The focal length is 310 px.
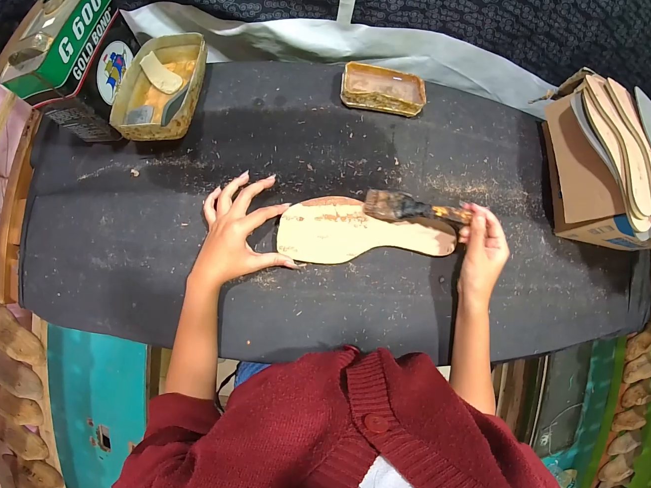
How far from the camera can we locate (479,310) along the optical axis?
0.336 metres

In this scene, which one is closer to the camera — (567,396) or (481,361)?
(481,361)

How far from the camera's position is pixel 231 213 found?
0.350 metres

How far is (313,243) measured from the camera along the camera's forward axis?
38.7cm

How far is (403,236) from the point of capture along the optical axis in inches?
15.80

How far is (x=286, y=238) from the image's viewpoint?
1.255 ft

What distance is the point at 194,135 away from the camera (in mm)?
433

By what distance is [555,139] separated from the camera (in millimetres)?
396

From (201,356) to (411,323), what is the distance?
278 mm

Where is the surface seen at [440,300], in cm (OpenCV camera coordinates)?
(16.2, 7.9, 40.6)

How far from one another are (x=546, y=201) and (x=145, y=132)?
0.683m

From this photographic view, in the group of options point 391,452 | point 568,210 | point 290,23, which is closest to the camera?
point 391,452

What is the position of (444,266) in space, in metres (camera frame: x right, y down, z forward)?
(0.170, 0.032, 0.413)

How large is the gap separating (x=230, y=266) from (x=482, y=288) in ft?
0.985

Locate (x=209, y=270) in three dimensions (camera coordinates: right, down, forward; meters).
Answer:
(-0.134, 0.030, 0.337)

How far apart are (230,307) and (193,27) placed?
0.626 metres

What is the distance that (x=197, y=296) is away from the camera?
335 mm

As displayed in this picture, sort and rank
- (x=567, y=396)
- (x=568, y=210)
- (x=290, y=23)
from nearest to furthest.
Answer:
(x=568, y=210), (x=290, y=23), (x=567, y=396)

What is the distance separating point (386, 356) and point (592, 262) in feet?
1.692

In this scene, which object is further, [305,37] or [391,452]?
[305,37]

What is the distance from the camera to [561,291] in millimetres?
430

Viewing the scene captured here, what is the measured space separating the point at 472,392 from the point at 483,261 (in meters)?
0.171

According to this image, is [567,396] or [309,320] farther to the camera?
[567,396]
